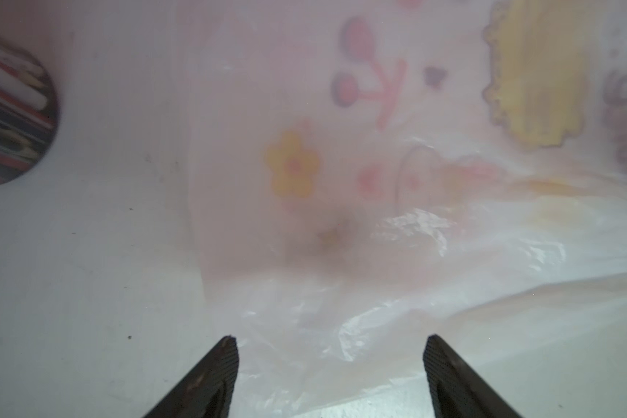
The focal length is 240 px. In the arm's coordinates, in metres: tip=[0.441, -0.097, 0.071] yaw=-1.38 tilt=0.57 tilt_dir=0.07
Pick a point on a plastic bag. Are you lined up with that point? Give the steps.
Plastic bag: at (433, 153)
Where the gripper would land: (323, 311)
Error right in the image: about 0.070 m
Error up in the image: about 0.091 m
Image right, in the arm's axes = (cos(yaw), sin(yaw)) = (cos(-1.38), sin(-1.38)) = (0.190, -0.982)
Image up, in the arm's axes = (-sin(yaw), cos(yaw)) = (0.982, 0.190)
Move = error right * image right + error up * image up = 0.070 * (0.190, -0.982) + 0.091 * (0.982, 0.190) = (0.103, -0.051) m
Goal = tip + move = (0.441, -0.097) + (0.103, -0.051) = (0.544, -0.148) m
Length of the move = sqrt(0.103^2 + (-0.051)^2) = 0.115 m
Lined up (within 0.02 m)? 0.115 >= 0.02, so no
